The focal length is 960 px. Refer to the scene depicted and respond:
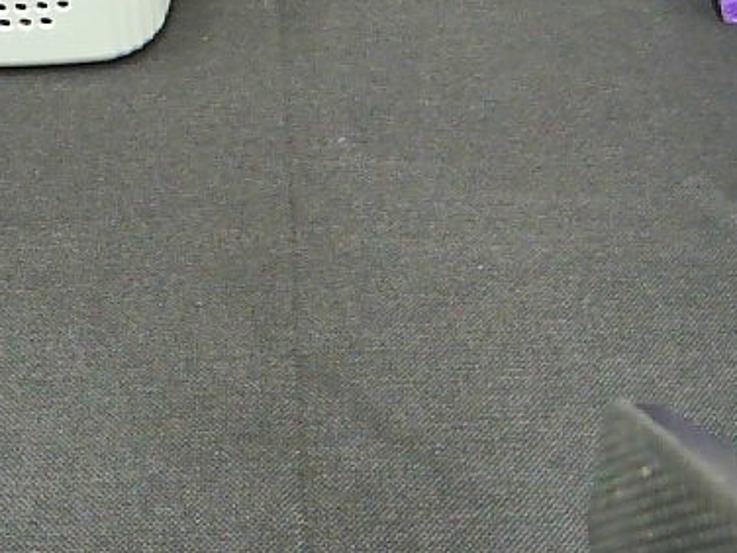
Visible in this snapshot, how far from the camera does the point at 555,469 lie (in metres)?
0.363

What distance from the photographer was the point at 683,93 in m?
0.480

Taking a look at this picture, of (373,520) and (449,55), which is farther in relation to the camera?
(449,55)

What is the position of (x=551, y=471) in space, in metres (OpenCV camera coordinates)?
(0.065, 0.070, 0.362)

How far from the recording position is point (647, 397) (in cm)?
38.2

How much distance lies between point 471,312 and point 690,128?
152 mm

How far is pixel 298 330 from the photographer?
1.279 ft

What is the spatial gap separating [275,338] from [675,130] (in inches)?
8.51

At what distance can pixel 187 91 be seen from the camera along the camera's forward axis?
0.464 m

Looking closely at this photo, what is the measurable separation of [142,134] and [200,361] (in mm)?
128

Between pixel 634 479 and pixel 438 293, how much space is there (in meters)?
0.292

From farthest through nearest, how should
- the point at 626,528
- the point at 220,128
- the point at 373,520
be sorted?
the point at 220,128, the point at 373,520, the point at 626,528

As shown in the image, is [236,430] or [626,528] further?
[236,430]

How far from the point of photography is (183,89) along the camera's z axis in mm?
465

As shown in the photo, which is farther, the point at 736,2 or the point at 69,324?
the point at 736,2

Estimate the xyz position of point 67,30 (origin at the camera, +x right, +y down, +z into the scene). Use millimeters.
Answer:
(-144, -118, 447)

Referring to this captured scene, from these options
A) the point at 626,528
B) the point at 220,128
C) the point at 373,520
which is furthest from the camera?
the point at 220,128

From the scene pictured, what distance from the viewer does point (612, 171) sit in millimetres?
448

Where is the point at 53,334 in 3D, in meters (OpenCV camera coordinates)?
(-0.126, 0.023, 0.380)

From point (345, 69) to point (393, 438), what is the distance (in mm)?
200

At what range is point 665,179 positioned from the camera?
1.469 feet

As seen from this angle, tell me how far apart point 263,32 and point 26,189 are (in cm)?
15.0

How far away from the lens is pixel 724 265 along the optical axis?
422mm
